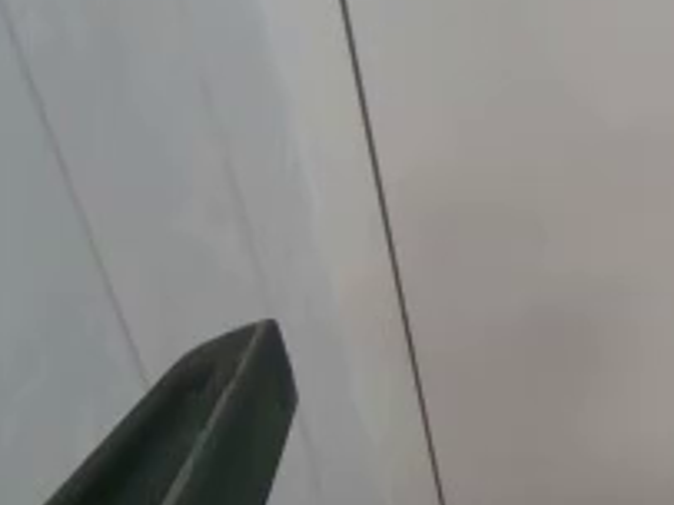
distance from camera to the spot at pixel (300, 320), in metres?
Estimated at 0.499 metres.
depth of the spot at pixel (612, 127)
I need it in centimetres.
50.0 centimetres.
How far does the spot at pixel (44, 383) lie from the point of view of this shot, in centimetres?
The depth is 28.5 centimetres.
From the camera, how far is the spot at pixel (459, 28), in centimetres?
48.7 centimetres.
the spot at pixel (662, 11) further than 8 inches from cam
Yes.
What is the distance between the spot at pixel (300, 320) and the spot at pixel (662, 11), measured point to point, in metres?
Best guess: 0.208 metres.
